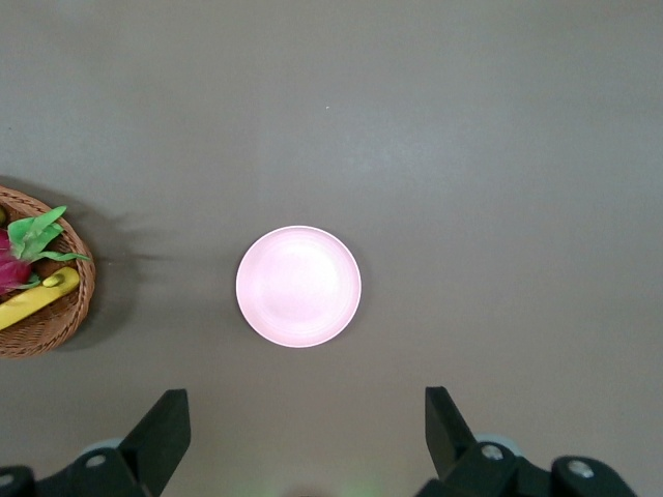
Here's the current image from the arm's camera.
How far into the scene is the pink plate, counting from the camera? I need it in mm. Just the number.
Answer:
652
is the pink plate over 100 mm wide
Answer:
yes
